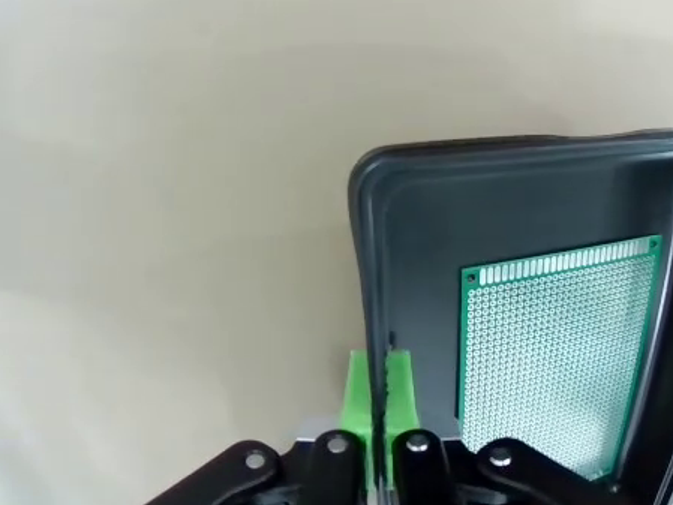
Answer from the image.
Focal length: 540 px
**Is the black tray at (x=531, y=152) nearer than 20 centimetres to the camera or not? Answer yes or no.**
Yes

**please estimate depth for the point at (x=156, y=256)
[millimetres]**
174 millimetres

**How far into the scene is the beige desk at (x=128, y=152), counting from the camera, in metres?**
0.160 metres

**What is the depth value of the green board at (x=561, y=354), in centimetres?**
17.1 centimetres

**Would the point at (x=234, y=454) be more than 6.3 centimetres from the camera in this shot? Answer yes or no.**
Yes

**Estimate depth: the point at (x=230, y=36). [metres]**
0.151 metres

